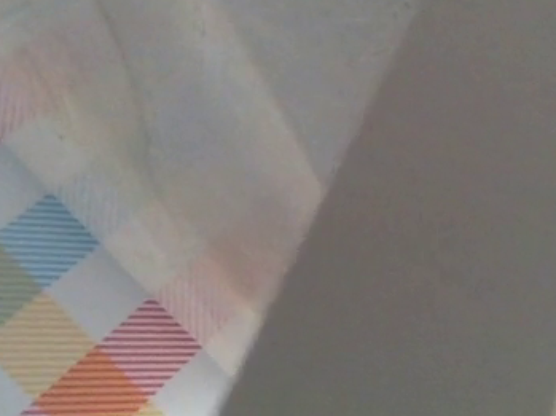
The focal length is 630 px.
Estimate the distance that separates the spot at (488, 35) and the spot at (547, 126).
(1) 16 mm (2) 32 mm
1
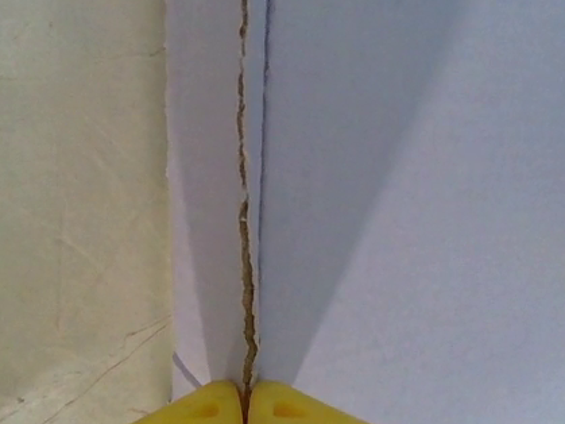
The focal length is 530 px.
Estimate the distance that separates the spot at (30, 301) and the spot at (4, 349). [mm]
9 mm
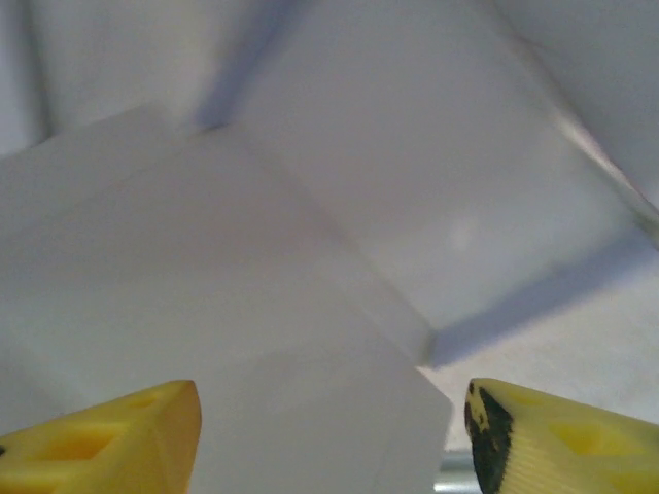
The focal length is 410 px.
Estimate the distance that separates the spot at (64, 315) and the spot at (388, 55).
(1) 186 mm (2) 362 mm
1
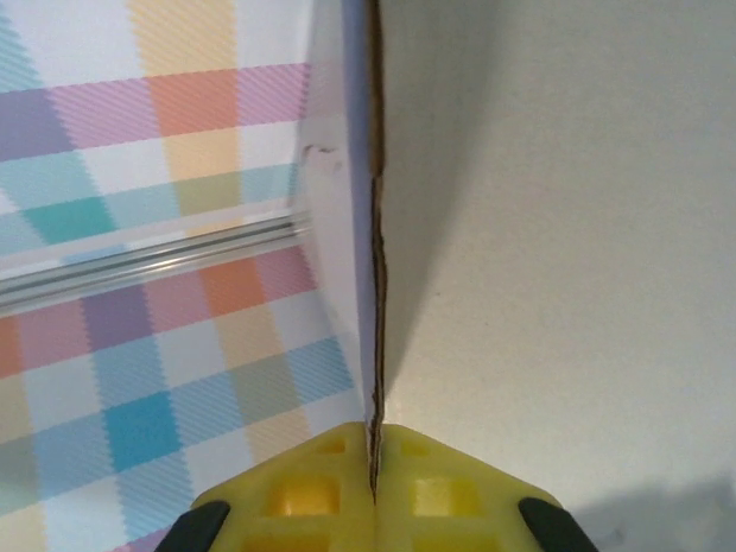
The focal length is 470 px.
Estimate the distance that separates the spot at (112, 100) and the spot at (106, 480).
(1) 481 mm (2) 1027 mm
1
